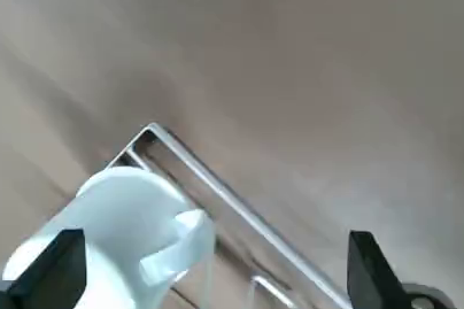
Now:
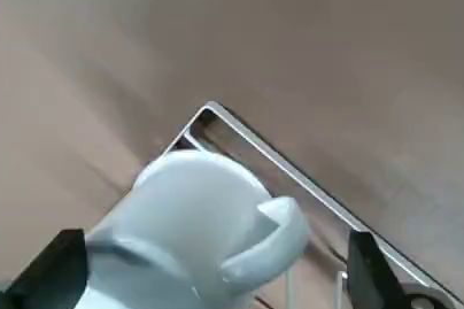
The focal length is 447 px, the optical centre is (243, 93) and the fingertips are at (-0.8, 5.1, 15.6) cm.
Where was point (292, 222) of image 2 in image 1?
[199, 228]
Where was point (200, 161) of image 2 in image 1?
[133, 175]
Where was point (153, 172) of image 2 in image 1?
[95, 183]
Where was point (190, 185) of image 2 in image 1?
[124, 195]
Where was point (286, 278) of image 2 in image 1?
[207, 278]
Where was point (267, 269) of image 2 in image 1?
[175, 266]
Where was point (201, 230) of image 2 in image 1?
[131, 233]
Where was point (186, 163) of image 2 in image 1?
[122, 176]
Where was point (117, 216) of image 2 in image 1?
[60, 221]
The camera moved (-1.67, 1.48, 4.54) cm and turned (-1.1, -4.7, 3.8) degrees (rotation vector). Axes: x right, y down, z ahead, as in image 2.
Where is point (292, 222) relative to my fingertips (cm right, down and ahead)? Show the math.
Same point in image 1: (199, 228)
Lens distortion: small
With the camera's turn undone = (199, 228) rotated by (1.1, 4.7, -3.8) degrees = (245, 220)
Shift in x = 245 − 292 = -47 px
Pixels from centre = 245 − 243 = 2 px
Depth = (focal length × move right − pixels from centre × move ahead) ÷ shift = (447 × (-1.67) − 2 × 4.54) ÷ (-47) = (-746.49 − 9.08) ÷ (-47) = -755.57 ÷ (-47) = 16.1 cm
Right of the camera = (x − centre x) × depth ÷ focal length = (292 − 243) × 16.1 ÷ 447 = 1.8 cm
Down from the camera = (y − centre y) × depth ÷ focal length = (222 − 93) × 16.1 ÷ 447 = 4.6 cm
From the fingertips = (right, down, depth) − fingertips = (1.8, 4.6, 16.1) − (-0.8, 5.1, 15.6) = (2.6, -0.5, 0.5) cm
Between the fingers? maybe
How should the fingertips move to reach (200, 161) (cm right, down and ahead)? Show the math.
Same point in image 1: (133, 175)
Lens distortion: small
With the camera's turn undone = (133, 175) rotated by (1.1, 4.7, -3.8) degrees = (177, 171)
Shift in x = 177 − 200 = -23 px
Pixels from centre = 177 − 243 = -66 px
Depth = (focal length × move right − pixels from centre × move ahead) ÷ shift = (447 × (-1.67) − (-66) × 4.54) ÷ (-23) = (-746.49 − (-299.64)) ÷ (-23) = -446.85 ÷ (-23) = 19.4 cm
Right of the camera = (x − centre x) × depth ÷ focal length = (200 − 243) × 19.4 ÷ 447 = -1.9 cm
Down from the camera = (y − centre y) × depth ÷ focal length = (161 − 93) × 19.4 ÷ 447 = 3.0 cm
From the fingertips = (right, down, depth) − fingertips = (-1.9, 3.0, 19.4) − (-0.8, 5.1, 15.6) = (-1.1, -2.1, 3.8) cm
Between the fingers? no
